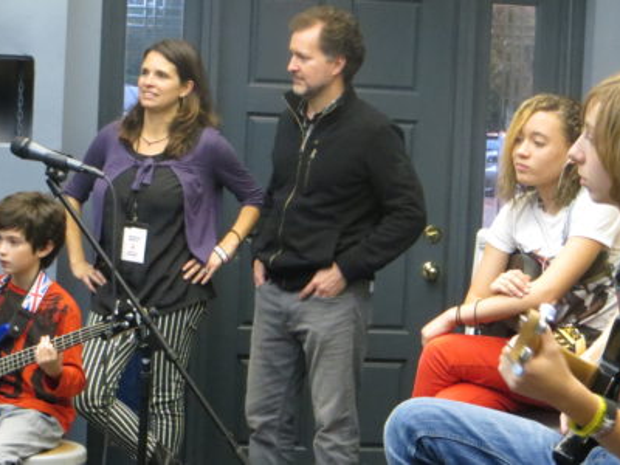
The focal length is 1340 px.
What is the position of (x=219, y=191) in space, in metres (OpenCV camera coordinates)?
(-0.33, -0.15, 4.83)

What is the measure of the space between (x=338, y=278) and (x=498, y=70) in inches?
67.5

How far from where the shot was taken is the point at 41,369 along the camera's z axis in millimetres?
4169

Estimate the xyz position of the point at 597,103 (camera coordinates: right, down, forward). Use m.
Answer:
(0.51, -0.23, 2.42)

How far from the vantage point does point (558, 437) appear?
258cm

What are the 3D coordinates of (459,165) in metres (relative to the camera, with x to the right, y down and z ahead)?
(0.62, -0.28, 5.63)

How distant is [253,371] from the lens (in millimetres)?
4562

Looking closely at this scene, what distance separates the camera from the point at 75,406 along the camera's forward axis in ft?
14.8

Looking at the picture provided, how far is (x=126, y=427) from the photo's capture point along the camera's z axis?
454cm

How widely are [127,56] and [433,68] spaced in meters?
1.27

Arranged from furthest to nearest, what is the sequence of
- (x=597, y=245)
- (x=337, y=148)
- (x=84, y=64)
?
(x=84, y=64), (x=337, y=148), (x=597, y=245)

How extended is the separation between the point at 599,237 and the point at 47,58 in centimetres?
231

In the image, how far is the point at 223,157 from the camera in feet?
15.5

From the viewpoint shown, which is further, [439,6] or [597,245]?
[439,6]

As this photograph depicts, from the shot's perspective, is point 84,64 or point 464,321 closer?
point 464,321

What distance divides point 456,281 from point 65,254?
165 cm

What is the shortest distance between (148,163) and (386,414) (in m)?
1.66

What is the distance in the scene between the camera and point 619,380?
256 cm

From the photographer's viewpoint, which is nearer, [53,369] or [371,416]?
[53,369]

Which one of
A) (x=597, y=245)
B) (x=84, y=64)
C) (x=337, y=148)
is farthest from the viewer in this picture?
(x=84, y=64)

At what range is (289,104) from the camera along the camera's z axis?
180 inches

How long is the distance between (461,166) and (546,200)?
1865 mm

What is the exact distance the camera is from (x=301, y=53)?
4.47 metres
